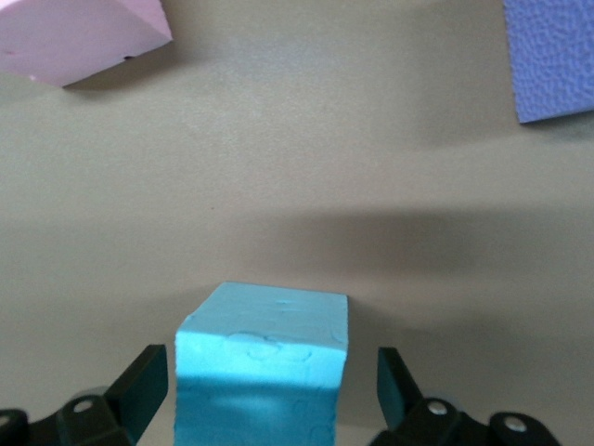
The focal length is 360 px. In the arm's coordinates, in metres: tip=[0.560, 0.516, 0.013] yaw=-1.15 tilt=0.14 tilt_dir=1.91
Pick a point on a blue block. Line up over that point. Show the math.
Blue block: at (261, 350)
Going straight down, the gripper lands at: (275, 355)
Error right in the image ≈ 0.002 m
Error up in the image ≈ 0.019 m
Image right, in the arm's axes = (cos(yaw), sin(yaw)) = (cos(-1.15), sin(-1.15)) = (0.408, -0.913)
Image up, in the arm's axes = (-sin(yaw), cos(yaw)) = (0.913, 0.408)
Move = error right × image right + error up × image up = 0.002 × (0.408, -0.913) + 0.019 × (0.913, 0.408) = (0.018, 0.006) m
Target = tip + move = (0.560, 0.516) + (0.018, 0.006) = (0.578, 0.522) m
Distance to move = √(0.018² + 0.006²) = 0.019 m
Lined up already (within 0.02 m)? 0.019 < 0.02, so yes
